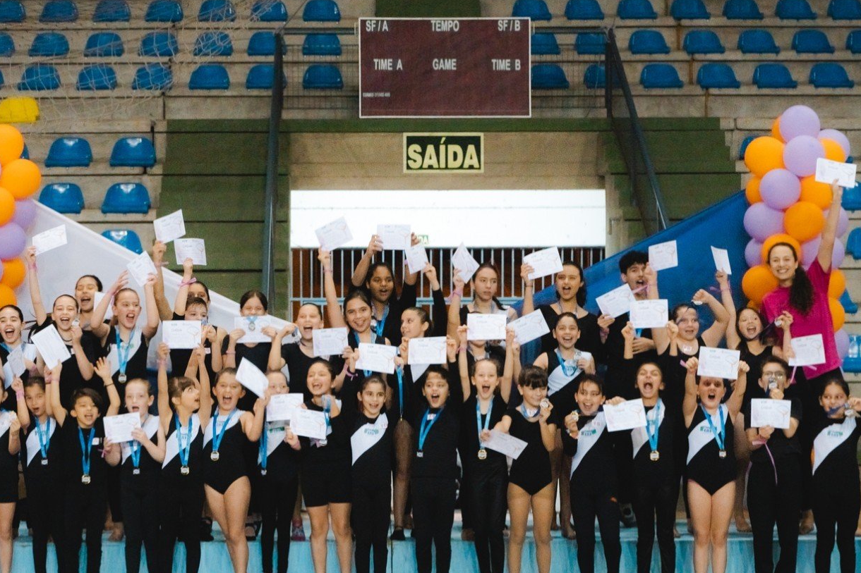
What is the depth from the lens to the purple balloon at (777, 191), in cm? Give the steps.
Opposite edges: (759, 189), (801, 189)
Real size across the view ≈ 26.8 cm
Size in pixels = 801 - 759 = 42 px
Focal length ≈ 1360 px
Distance from the camera = focal length * real size / size in pixels = 1360 * 26.8 / 42 = 867.8 cm
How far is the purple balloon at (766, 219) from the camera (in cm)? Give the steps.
Opposite edges: (743, 221), (783, 221)
Real size across the view ≈ 26.7 cm
Size in pixels = 783 - 743 = 40 px
Distance from the camera = focal length * real size / size in pixels = 1360 * 26.7 / 40 = 907.8 cm
